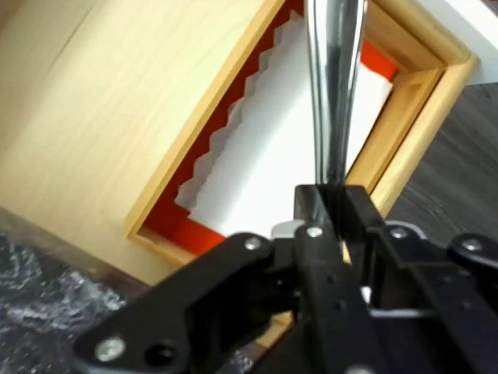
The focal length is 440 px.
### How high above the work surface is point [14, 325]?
Its height is 0.0 centimeters.

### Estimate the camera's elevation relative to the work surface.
The camera is at 23.8 centimeters.

